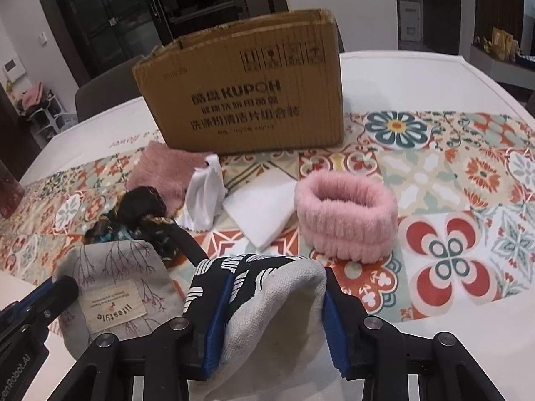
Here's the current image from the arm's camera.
Operator: If sunlight bounced off a mirror at the floral tile runner @ column 493, row 220 and landed on the fluffy pink headband @ column 348, row 214, which way in the frame would the reflected light travel, right or left?
Robot: Left
Operator: Does dragging the floral tile runner @ column 493, row 220 leftward take it away from the middle of the image?
Robot: No
Operator: If the cardboard box @ column 257, row 83 rested centered on top of the fluffy pink headband @ column 348, row 214, would it hide the fluffy pink headband @ column 348, row 214 from a camera looking straight down?
Robot: Yes
Operator: Should a claim that the fluffy pink headband @ column 348, row 214 takes up more space than the cardboard box @ column 257, row 83 be corrected?
Robot: Yes
